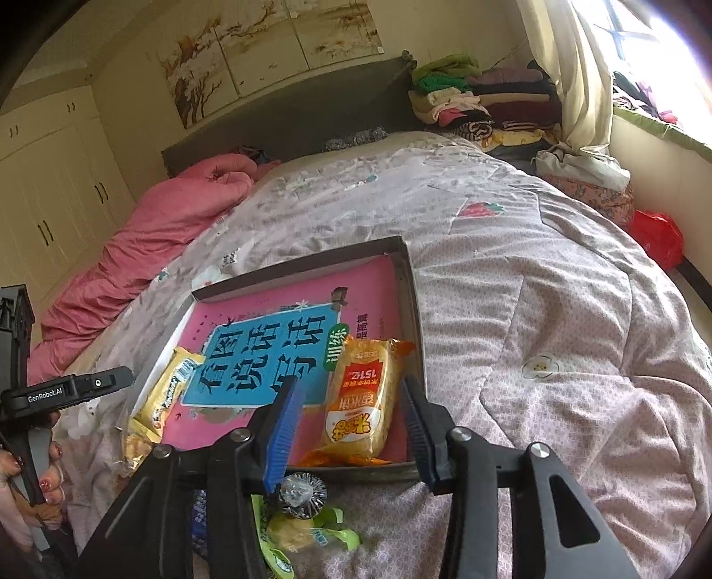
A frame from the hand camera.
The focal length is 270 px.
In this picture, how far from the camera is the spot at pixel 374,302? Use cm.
25.2
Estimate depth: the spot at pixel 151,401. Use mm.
202
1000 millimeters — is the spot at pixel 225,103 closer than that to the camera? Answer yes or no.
no
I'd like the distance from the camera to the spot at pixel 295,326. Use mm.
264
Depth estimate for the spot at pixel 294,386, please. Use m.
0.107
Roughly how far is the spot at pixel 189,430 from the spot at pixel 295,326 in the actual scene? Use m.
0.148
